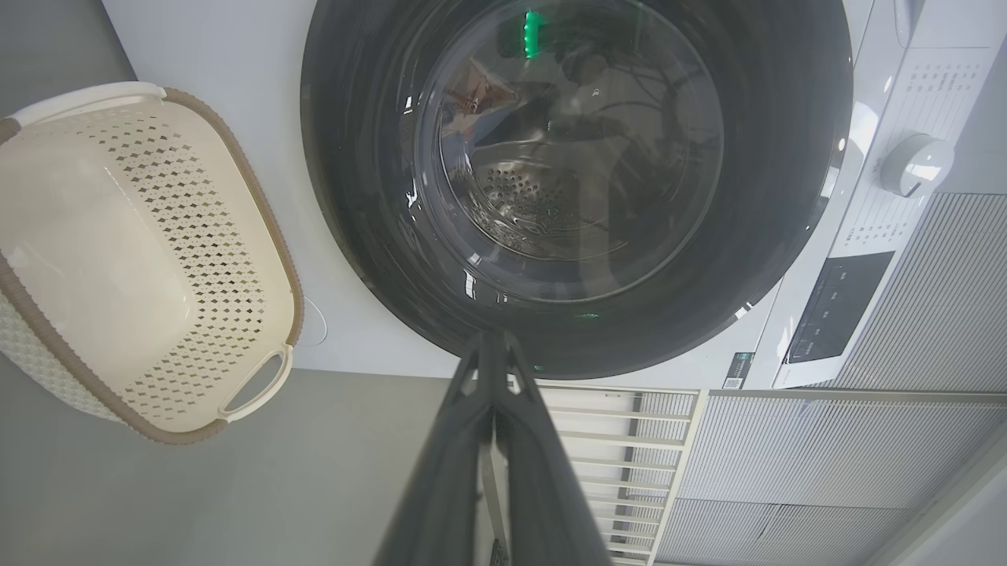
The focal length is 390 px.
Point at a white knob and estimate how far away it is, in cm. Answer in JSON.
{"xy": [921, 158], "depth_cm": 28.9}
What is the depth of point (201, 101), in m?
0.328
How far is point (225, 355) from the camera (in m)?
0.415
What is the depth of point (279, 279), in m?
0.433
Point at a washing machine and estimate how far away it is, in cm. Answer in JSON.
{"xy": [575, 174], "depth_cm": 37.3}
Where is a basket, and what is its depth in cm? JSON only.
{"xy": [152, 297], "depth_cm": 39.8}
